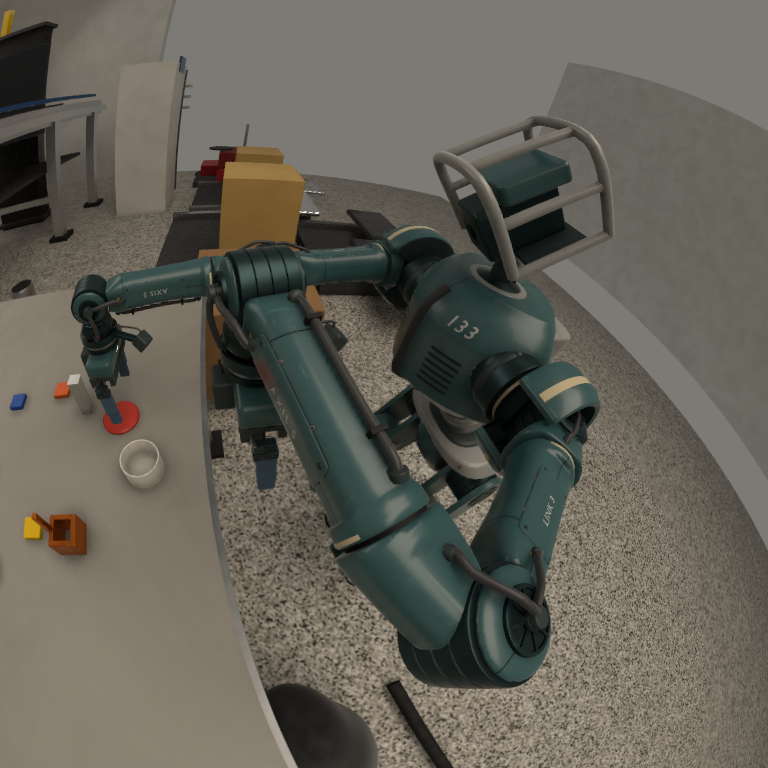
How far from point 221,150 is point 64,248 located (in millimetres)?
2570

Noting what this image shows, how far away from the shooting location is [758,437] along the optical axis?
3.18m

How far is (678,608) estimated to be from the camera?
4.314 ft

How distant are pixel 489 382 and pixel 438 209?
6517 millimetres

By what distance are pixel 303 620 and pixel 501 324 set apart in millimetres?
1228

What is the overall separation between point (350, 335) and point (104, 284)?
197.4 centimetres

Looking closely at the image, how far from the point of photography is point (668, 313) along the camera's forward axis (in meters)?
4.71

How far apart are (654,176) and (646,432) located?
5.46m

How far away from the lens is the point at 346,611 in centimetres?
111.9

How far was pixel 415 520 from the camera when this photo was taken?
0.571 feet

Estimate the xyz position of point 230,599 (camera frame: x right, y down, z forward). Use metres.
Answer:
(-0.225, 0.316, 0.399)

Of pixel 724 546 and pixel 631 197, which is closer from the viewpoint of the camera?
pixel 724 546

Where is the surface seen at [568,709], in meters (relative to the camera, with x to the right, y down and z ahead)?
(0.838, 1.478, 0.886)

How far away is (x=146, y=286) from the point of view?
0.41 metres

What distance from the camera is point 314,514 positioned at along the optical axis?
1.38 meters

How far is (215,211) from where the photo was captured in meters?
2.94

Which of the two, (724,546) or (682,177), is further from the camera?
(682,177)

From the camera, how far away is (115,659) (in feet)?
0.86

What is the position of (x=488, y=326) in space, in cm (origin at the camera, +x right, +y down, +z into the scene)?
(14.4, -7.9, 45.5)

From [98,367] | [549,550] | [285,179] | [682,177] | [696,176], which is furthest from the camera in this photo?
[682,177]

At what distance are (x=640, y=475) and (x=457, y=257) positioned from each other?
265.9cm

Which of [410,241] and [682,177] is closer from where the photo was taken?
[410,241]

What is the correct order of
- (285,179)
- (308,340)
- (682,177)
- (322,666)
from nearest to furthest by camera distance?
1. (308,340)
2. (322,666)
3. (285,179)
4. (682,177)
